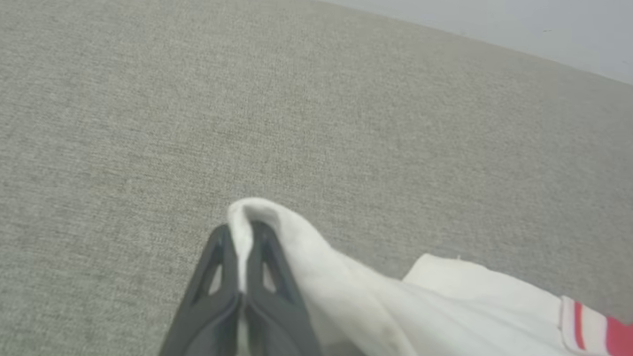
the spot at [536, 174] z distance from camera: 26 centimetres
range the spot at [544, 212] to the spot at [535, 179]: 3 centimetres
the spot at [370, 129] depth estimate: 25 centimetres
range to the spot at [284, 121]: 23 centimetres
